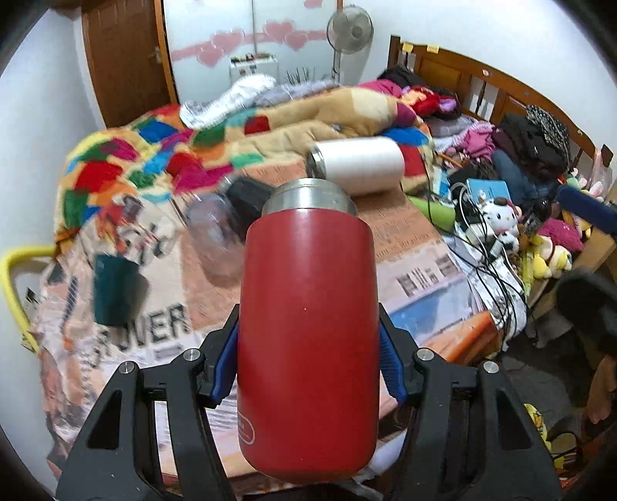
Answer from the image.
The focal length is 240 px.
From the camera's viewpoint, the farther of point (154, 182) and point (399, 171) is point (154, 182).
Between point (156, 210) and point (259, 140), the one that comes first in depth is point (156, 210).
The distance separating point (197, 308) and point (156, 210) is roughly 13 inches.
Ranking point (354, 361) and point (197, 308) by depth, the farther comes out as point (197, 308).
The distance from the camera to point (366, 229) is 4 inches.
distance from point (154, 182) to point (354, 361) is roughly 29 inches
